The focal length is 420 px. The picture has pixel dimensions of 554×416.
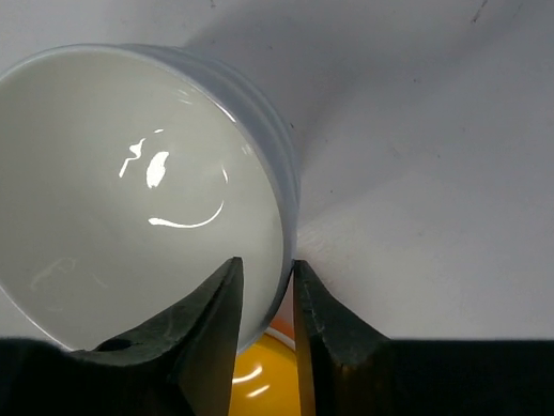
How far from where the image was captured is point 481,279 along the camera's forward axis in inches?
9.87

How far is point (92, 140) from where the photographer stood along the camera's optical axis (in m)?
0.171

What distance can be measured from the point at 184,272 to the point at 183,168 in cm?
4.9

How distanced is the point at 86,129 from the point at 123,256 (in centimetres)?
5.7

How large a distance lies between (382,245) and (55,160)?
0.178 m

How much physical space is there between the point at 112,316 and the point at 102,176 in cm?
5.9

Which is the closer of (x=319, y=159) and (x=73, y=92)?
(x=73, y=92)

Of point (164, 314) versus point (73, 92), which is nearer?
point (164, 314)

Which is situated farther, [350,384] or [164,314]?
[164,314]

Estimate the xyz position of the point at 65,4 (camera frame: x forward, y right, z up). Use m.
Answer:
(0.230, -0.115, 0.110)

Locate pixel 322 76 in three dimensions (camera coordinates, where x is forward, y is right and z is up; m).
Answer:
(0.227, 0.024, 0.071)

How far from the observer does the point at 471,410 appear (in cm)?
3.0

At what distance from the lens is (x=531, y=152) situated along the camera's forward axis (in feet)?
0.745

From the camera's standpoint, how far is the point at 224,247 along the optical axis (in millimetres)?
199

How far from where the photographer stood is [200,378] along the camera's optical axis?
3.09 inches

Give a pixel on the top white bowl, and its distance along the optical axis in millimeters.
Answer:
(112, 176), 185 millimeters

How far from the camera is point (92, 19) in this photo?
9.08 inches

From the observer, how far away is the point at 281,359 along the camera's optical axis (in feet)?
0.748
